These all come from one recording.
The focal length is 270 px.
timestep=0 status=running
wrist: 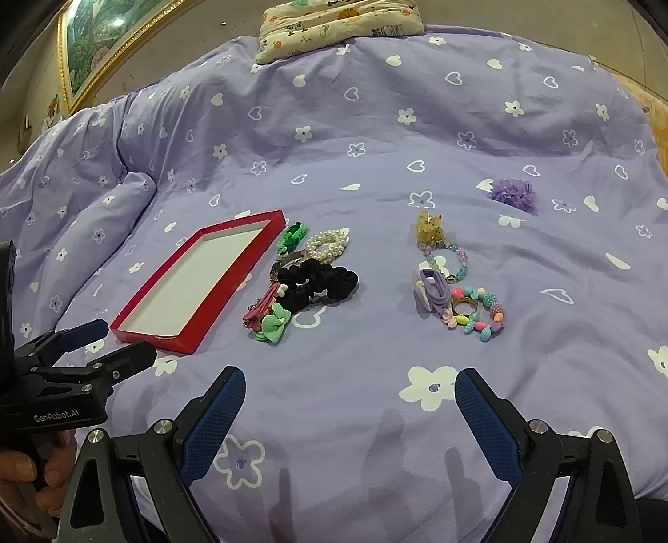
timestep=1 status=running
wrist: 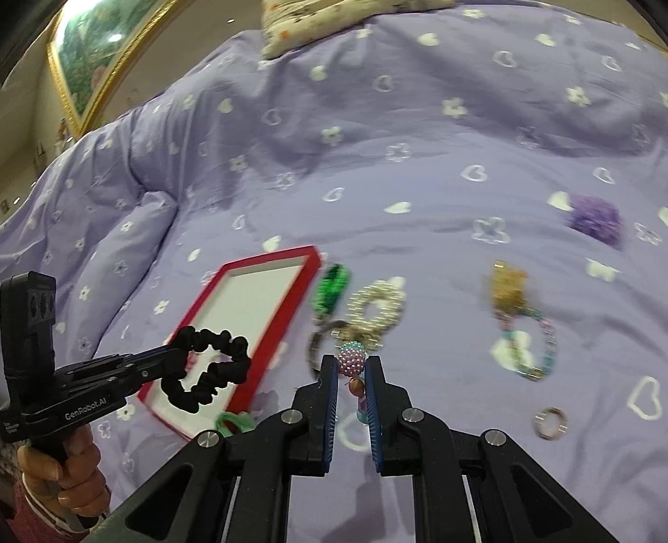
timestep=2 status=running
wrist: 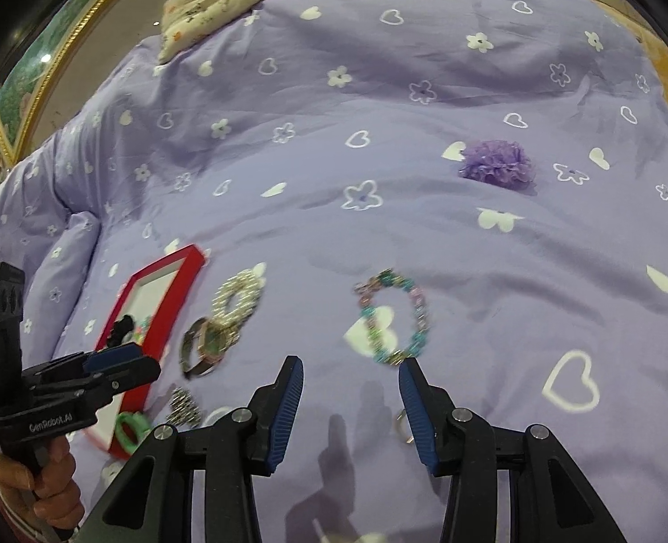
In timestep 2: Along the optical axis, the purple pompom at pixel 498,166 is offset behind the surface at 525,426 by 12.1 cm.
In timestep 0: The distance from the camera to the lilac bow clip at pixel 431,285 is 24.1 cm.
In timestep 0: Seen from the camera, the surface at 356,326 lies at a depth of 23.6 cm.
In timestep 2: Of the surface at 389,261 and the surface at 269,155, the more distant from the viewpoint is the surface at 269,155.
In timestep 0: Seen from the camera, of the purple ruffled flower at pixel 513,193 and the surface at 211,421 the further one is the purple ruffled flower at pixel 513,193.
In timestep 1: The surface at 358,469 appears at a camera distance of 15.8 cm.
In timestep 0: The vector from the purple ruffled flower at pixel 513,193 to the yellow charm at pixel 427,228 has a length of 16.5 cm.
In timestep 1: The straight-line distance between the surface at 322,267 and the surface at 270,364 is 15.5 cm.
